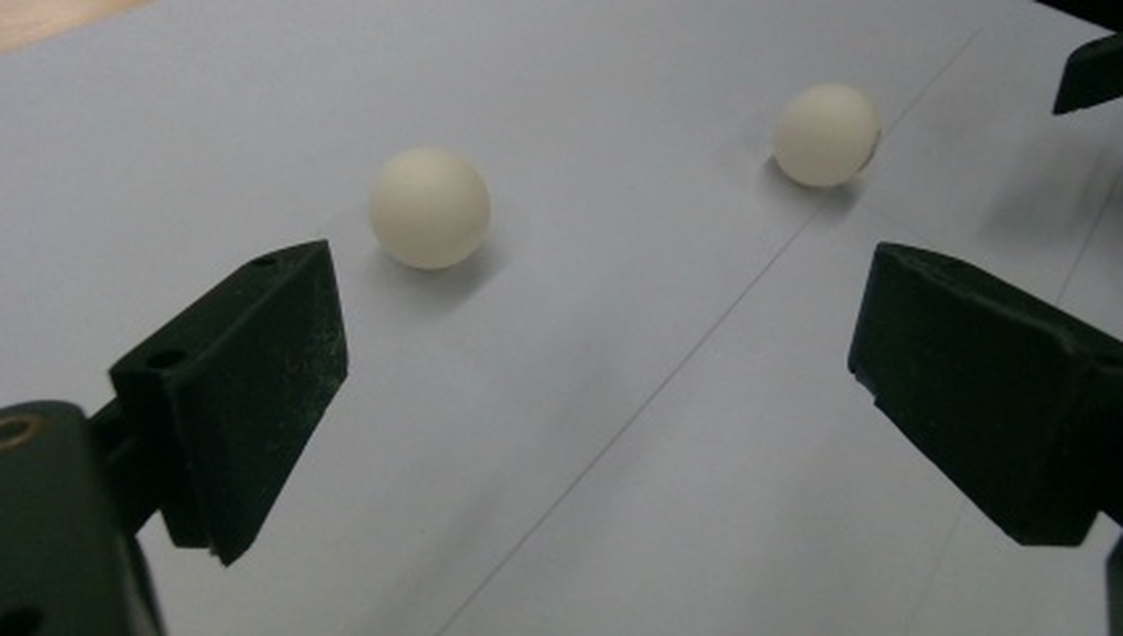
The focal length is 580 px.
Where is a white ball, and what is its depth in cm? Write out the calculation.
Location: (827, 131)
Edge pixels: (827, 86), (827, 186)
Apparent span = 186 − 86 = 100 px
Real span ≈ 3.8 cm
Distance = focal length × real span ÷ apparent span = 580 × 3.8 ÷ 100 = 22.0 cm
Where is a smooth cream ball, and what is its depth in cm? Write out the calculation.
Location: (430, 205)
Edge pixels: (430, 149), (430, 268)
Apparent span = 268 − 149 = 119 px
Real span ≈ 3.8 cm
Distance = focal length × real span ÷ apparent span = 580 × 3.8 ÷ 119 = 18.5 cm
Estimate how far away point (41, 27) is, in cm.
29.4
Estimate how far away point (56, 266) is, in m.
0.19
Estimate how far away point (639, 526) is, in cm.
16.1
